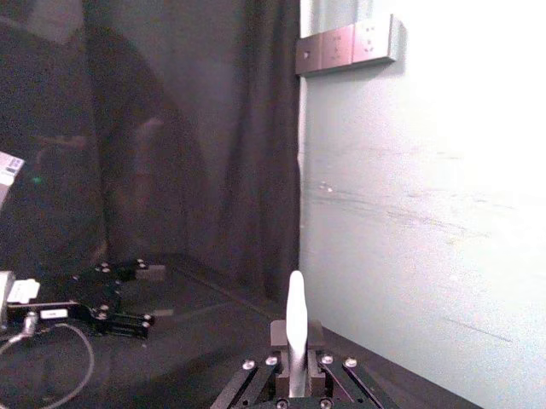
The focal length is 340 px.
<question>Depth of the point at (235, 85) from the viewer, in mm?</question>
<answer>858 millimetres</answer>
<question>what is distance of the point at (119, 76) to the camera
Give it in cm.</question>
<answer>74 centimetres</answer>
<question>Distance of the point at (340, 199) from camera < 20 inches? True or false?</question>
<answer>false</answer>
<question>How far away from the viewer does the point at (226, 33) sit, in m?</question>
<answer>0.83 metres</answer>
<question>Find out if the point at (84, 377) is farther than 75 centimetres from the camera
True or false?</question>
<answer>false</answer>
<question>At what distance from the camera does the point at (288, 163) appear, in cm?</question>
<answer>91 centimetres</answer>
